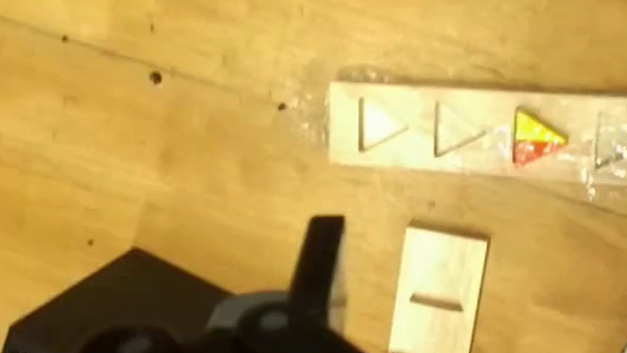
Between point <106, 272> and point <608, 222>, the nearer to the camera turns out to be point <608, 222>.
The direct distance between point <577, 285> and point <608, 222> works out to 0.046 m.
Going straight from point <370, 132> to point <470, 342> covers 0.153 m.
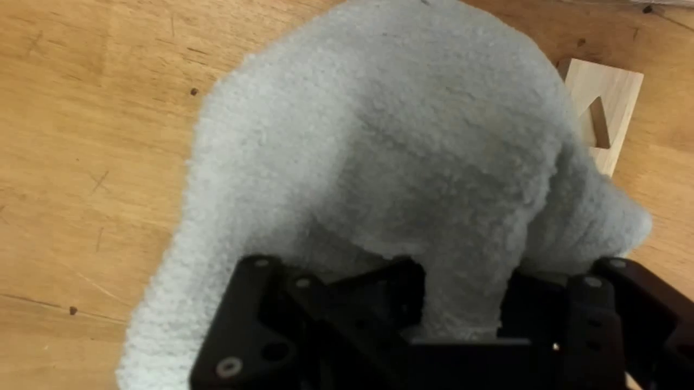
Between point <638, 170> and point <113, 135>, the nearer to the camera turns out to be point <113, 135>.
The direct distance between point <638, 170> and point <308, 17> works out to 0.252 m.
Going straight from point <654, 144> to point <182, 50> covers 0.322 m.
